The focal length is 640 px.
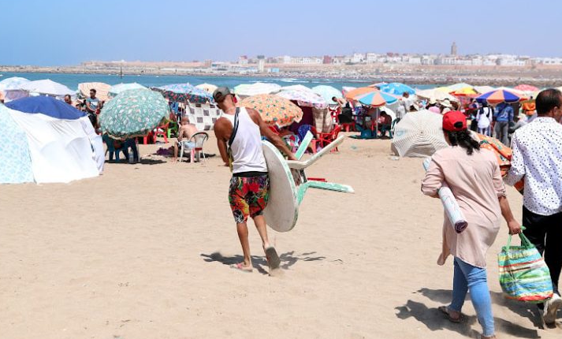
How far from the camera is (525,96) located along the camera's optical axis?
21.0m

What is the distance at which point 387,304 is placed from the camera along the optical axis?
438 cm

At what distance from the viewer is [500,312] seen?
14.0 ft

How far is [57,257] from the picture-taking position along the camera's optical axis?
5.33 metres

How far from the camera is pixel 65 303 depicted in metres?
4.14

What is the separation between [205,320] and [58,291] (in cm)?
120

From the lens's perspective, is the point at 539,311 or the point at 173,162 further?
the point at 173,162

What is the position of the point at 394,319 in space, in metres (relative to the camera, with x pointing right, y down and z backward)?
(0.73, 0.96, -4.09)

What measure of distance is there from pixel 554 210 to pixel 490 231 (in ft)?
1.86

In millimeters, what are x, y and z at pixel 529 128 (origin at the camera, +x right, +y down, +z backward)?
(1524, -254, -3930)

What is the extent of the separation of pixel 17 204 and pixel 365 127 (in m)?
12.0

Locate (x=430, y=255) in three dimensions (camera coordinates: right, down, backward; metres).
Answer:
(1.36, 0.78, -5.80)

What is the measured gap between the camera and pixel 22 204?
785 centimetres

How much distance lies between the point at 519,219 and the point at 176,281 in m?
4.81

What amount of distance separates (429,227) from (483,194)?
352cm

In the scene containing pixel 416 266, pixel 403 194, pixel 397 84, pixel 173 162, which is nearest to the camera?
pixel 416 266

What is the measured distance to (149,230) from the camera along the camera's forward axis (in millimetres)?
6539

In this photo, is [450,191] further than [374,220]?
No

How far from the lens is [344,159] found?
13.6 metres

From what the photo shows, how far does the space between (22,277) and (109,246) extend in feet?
3.81

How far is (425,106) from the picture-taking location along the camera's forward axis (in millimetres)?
19412

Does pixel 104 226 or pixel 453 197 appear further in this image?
pixel 104 226

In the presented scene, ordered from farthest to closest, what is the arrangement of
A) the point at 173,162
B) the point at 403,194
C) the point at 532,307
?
the point at 173,162
the point at 403,194
the point at 532,307
